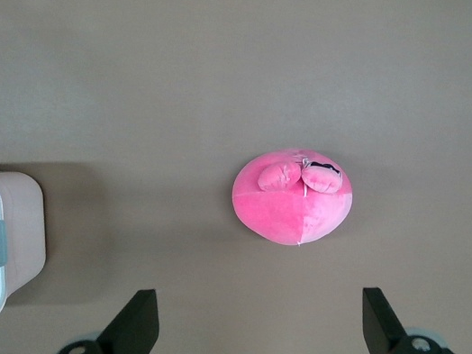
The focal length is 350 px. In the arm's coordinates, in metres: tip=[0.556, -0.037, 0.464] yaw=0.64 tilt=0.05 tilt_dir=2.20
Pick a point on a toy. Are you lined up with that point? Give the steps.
Toy: pixel (292, 196)
Going straight down, the gripper lands at: (273, 195)
Gap right in the picture: about 0.027 m
Gap up in the picture: about -0.001 m
Picture right, in the arm's axes = (cos(yaw), sin(yaw)) = (cos(0.64), sin(0.64)) = (0.802, 0.597)
Picture up, in the arm's axes = (-sin(yaw), cos(yaw)) = (-0.597, 0.802)
Move = gap right * picture right + gap up * picture up = 0.027 * (0.802, 0.597) + (-0.001) * (-0.597, 0.802) = (0.022, 0.015) m
Goal = tip + move = (0.556, -0.037) + (0.022, 0.015) = (0.578, -0.022) m
Length of the move = sqrt(0.022^2 + 0.015^2) = 0.027 m
Lined up (within 0.02 m)? 0.027 >= 0.02, so no
